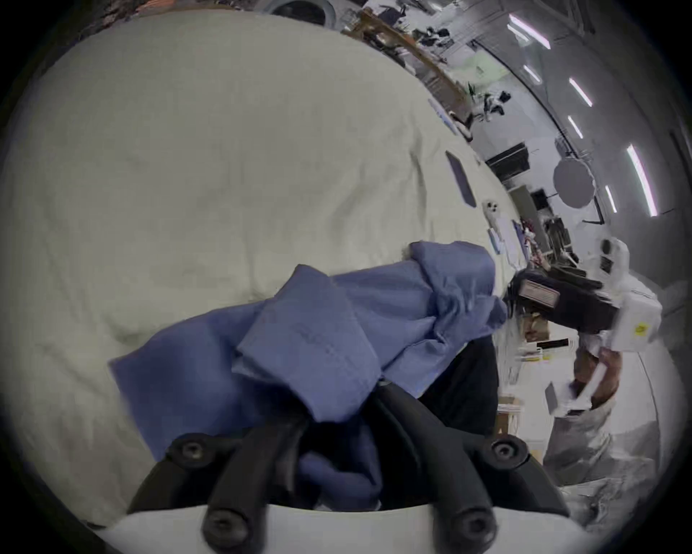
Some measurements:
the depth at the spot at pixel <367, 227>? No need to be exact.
210 millimeters

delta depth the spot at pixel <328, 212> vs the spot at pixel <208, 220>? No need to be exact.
64 millimeters

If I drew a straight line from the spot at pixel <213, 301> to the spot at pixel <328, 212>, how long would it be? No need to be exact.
125 millimeters

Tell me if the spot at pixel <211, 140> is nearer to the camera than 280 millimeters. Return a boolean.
True

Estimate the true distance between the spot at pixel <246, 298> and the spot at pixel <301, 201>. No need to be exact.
95 millimeters

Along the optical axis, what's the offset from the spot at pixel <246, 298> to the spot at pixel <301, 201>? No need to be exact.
43 millimeters

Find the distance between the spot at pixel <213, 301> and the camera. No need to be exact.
114 millimeters

